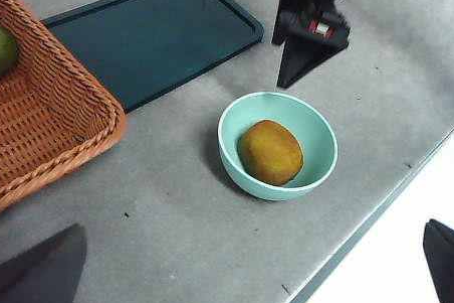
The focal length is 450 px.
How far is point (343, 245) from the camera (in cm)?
45.1
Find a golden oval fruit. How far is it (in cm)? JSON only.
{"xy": [270, 152], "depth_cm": 44.9}
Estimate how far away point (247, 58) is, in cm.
58.7
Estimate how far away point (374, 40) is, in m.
0.671
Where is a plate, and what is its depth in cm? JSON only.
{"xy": [154, 36], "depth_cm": 56.8}
